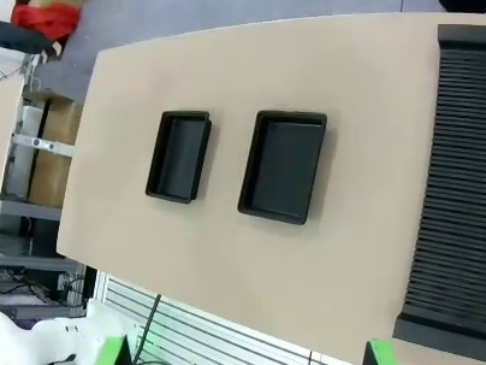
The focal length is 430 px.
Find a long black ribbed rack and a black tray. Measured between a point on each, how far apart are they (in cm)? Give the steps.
Long black ribbed rack: at (476, 237), depth ~ 54.3 cm
Black tray: at (277, 192), depth ~ 76.4 cm
Difference in the image plane ~ 27.8 cm
Depth difference = 76.4 - 54.3 = 22.1 cm
Total distance = sqrt(difference in the image plane**2 + depth difference**2) = sqrt(27.8**2 + 22.1**2) = 35.5 cm
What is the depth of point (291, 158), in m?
0.754
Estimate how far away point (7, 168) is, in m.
1.785
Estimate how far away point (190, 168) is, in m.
0.891
